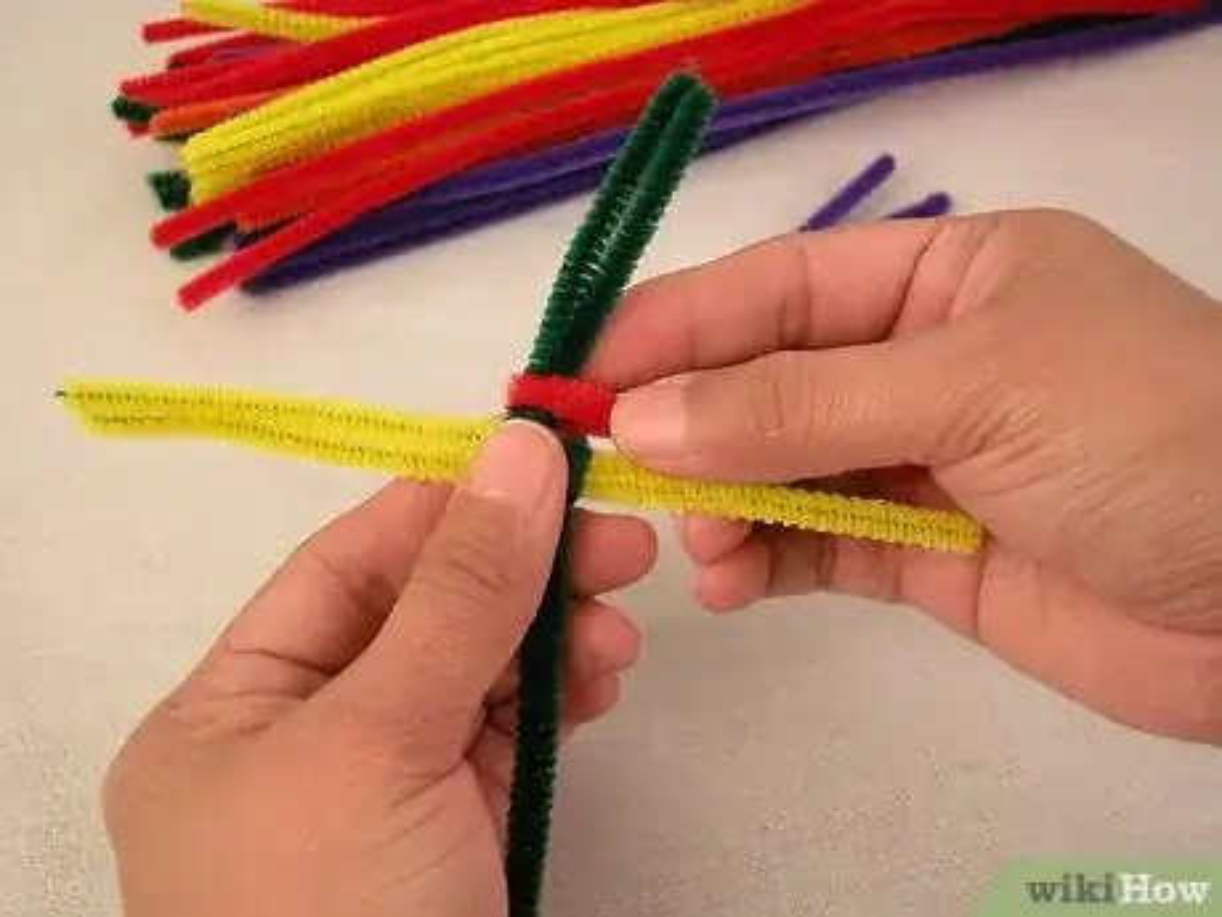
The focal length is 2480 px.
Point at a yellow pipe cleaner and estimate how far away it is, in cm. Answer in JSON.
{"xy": [458, 453], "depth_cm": 39.1}
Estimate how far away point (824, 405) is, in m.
0.387
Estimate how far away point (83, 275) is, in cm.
49.1
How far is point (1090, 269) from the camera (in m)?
0.401
